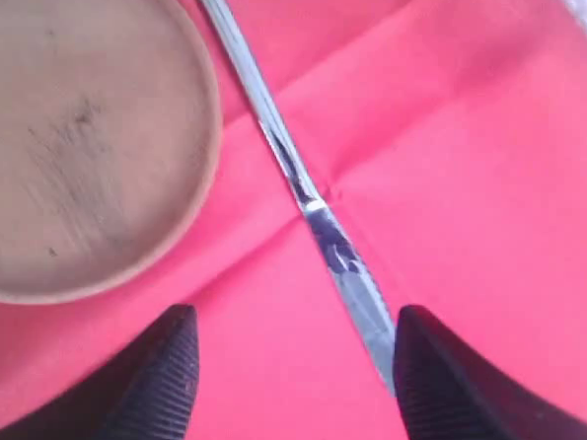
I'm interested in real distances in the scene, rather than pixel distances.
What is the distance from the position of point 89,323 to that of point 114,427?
160 millimetres

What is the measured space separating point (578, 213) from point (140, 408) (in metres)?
0.217

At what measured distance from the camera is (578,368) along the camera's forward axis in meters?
0.235

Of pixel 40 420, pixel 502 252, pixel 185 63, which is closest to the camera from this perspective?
pixel 40 420

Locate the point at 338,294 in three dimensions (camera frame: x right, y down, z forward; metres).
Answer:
(0.021, 0.034, 0.223)

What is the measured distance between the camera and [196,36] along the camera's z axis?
19.7 cm

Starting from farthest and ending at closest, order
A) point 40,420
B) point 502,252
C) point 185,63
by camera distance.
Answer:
point 502,252
point 185,63
point 40,420

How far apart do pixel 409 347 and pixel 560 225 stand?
0.518ft

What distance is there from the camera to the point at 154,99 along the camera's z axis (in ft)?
0.672

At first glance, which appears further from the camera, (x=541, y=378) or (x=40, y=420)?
(x=541, y=378)

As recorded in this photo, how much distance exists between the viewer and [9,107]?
201 millimetres

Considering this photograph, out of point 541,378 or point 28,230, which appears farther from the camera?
point 541,378

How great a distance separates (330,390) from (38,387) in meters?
0.127

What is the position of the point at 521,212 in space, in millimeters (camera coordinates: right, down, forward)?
(105, -4, 226)

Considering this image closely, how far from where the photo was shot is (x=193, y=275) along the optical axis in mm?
218

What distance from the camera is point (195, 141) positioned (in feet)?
0.674

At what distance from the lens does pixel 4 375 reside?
0.213 meters

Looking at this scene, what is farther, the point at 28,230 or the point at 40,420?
the point at 28,230

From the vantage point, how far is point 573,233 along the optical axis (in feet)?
0.749

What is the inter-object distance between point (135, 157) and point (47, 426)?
5.98 inches

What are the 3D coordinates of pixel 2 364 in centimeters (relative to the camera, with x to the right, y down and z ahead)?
(-12.5, 6.2, 21.3)

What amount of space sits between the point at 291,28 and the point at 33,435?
18.7cm

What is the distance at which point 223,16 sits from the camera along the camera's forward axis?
208mm
